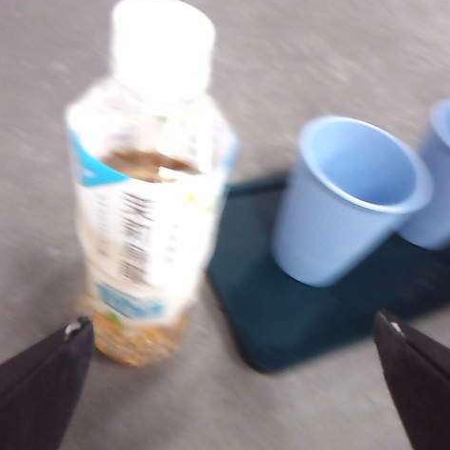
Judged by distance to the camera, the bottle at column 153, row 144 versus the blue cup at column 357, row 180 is closer.
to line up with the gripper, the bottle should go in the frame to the right.
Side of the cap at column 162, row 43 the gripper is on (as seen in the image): right
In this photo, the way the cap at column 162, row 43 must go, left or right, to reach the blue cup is right.
